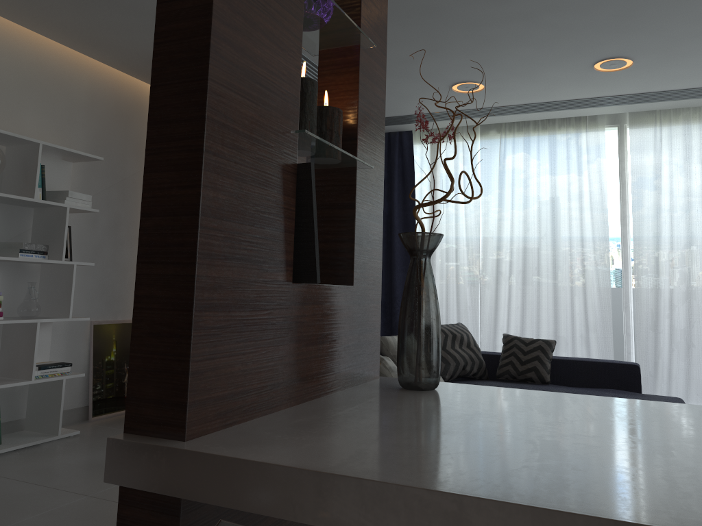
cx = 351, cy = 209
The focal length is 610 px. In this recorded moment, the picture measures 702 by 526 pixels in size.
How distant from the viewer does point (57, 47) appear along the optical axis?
13.7 ft

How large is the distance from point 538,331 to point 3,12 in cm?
467

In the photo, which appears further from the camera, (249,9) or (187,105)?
(249,9)

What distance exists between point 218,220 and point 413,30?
10.0 ft

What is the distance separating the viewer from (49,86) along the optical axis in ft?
13.5

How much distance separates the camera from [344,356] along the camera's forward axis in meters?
1.29

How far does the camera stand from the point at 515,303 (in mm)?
5475

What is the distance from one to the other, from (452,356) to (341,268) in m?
3.42

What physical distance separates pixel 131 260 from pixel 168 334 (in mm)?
4189

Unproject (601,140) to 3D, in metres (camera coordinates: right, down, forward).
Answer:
(2.21, -0.60, 5.34)

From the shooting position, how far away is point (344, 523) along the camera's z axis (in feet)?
2.22

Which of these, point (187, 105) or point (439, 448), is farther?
point (187, 105)

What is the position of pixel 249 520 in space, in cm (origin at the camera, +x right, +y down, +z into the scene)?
(-16, 49, 95)

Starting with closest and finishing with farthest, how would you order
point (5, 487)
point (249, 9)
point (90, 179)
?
point (249, 9), point (5, 487), point (90, 179)

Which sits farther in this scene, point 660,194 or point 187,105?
point 660,194

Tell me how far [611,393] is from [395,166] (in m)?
2.83

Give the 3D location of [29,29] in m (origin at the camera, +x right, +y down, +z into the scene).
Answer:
(-2.11, -1.18, 3.98)

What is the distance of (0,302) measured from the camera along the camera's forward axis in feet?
11.4

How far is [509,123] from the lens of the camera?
5711 mm

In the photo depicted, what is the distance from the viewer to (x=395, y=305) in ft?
19.0

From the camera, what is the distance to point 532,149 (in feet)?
18.3

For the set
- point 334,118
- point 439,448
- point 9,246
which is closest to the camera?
point 439,448

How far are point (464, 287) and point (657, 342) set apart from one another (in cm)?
165
